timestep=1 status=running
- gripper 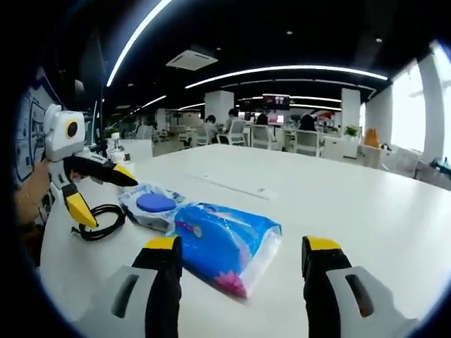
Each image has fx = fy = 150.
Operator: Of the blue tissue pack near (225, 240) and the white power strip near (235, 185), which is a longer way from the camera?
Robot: the white power strip
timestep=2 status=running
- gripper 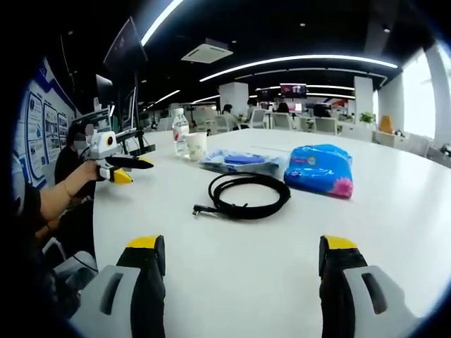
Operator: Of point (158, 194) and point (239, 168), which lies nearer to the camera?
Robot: point (158, 194)
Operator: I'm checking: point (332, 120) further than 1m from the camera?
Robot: yes
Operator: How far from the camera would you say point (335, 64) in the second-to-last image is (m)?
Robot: 2.310m
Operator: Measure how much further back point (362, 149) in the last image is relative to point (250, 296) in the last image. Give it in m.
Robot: 0.426m
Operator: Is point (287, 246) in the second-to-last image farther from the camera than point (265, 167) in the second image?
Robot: no
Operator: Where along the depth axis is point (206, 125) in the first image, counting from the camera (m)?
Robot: 3.438m
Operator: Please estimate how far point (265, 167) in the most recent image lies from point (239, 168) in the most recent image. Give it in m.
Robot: 0.057m
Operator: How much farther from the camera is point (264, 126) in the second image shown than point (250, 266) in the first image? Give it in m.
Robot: 3.052m
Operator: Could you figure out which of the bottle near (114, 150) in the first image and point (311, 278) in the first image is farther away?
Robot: the bottle near (114, 150) in the first image
